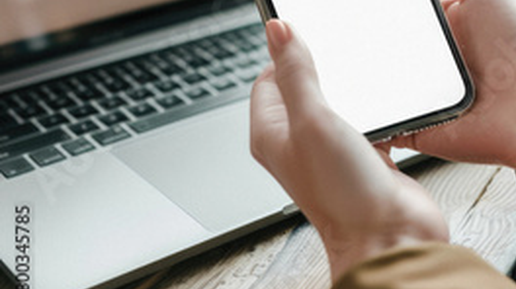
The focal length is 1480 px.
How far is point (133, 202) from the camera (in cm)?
70.4
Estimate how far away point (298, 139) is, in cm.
64.7
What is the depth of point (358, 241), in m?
0.63
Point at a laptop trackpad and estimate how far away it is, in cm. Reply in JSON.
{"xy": [208, 170], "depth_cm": 73.2}
